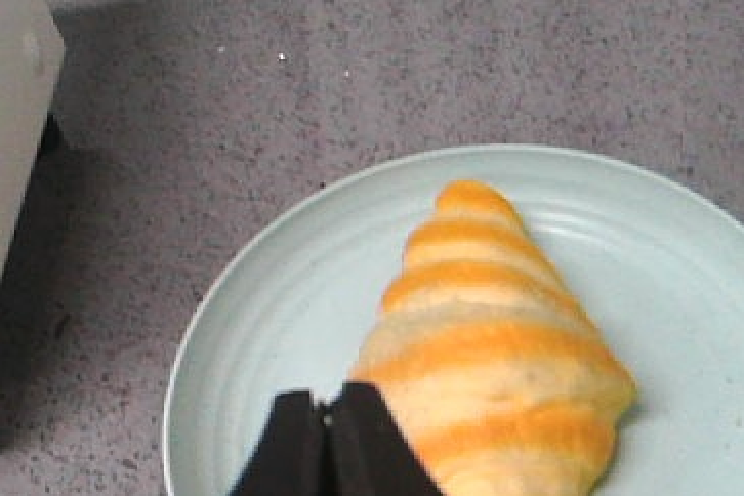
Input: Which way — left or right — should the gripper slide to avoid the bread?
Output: Left.
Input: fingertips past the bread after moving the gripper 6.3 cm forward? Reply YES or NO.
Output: NO.
